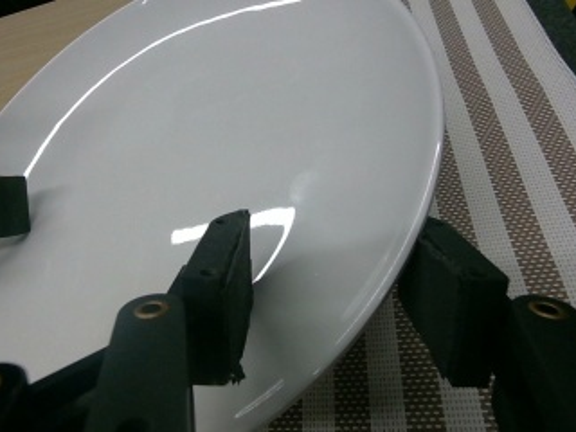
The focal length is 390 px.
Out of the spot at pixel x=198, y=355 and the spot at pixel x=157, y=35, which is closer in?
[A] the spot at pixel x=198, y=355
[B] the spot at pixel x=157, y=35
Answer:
A
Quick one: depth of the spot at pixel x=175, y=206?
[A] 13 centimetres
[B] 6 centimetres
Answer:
A
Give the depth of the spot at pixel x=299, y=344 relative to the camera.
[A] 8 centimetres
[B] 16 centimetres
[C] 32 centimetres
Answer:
A
